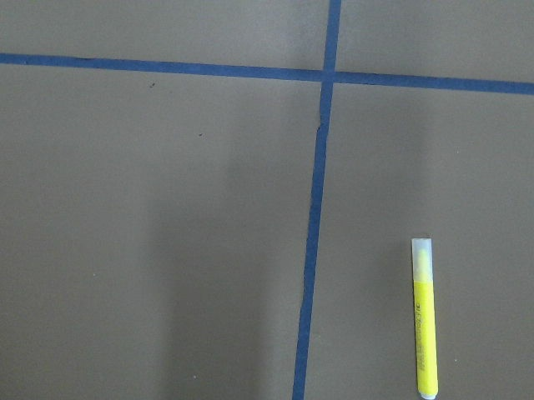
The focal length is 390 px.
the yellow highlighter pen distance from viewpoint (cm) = 32
